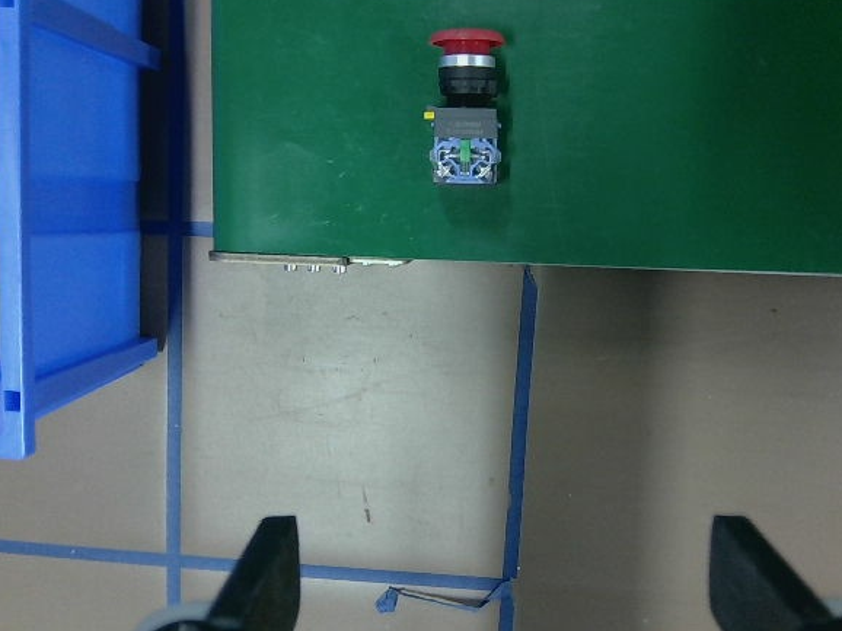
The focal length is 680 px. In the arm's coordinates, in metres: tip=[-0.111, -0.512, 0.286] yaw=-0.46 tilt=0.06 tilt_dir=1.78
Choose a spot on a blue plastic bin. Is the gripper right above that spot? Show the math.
Blue plastic bin: pixel (70, 57)
Spot straight below the gripper: (495, 341)
Error right in the image ≈ -0.223 m
Error up in the image ≈ 0.169 m
Image right, in the arm's axes = (cos(yaw), sin(yaw)) = (cos(-0.46), sin(-0.46)) = (0.896, -0.444)
Image up, in the arm's axes = (-sin(yaw), cos(yaw)) = (0.444, 0.896)
Move = error right × image right + error up × image up = -0.223 × (0.896, -0.444) + 0.169 × (0.444, 0.896) = (-0.125, 0.250) m
Target = tip + move = (-0.111, -0.512) + (-0.125, 0.250) = (-0.236, -0.262) m
Distance to move = √((-0.125)² + 0.250²) = 0.280 m
Lined up (within 0.02 m)? 0.280 ≥ 0.02, so no
